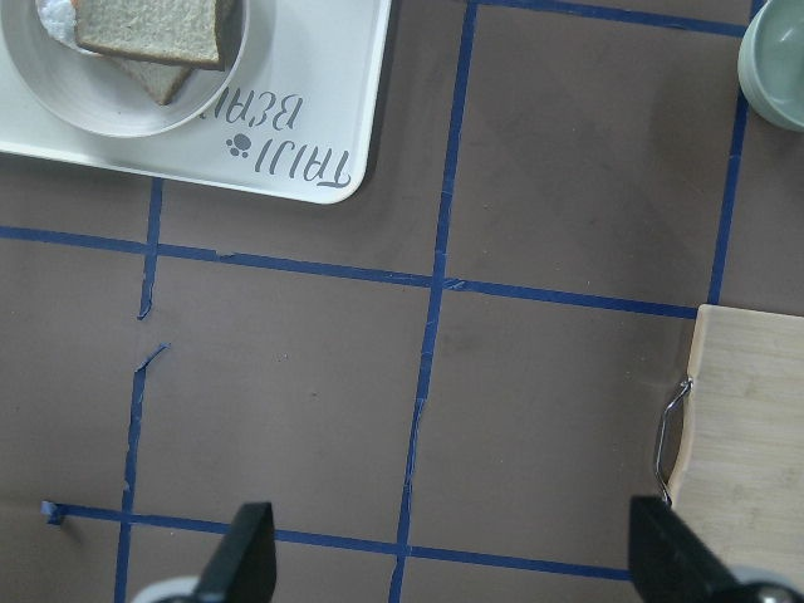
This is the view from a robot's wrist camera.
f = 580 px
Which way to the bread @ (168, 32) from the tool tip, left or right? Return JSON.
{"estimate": "left"}
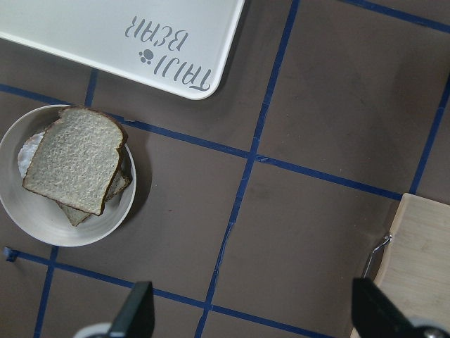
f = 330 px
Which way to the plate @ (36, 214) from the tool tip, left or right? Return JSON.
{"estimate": "left"}
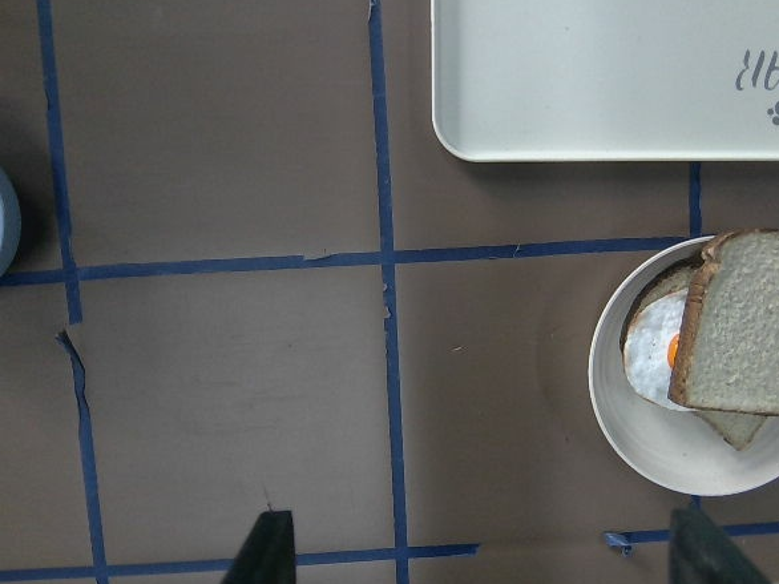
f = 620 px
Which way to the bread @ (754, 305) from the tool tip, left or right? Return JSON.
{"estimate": "right"}
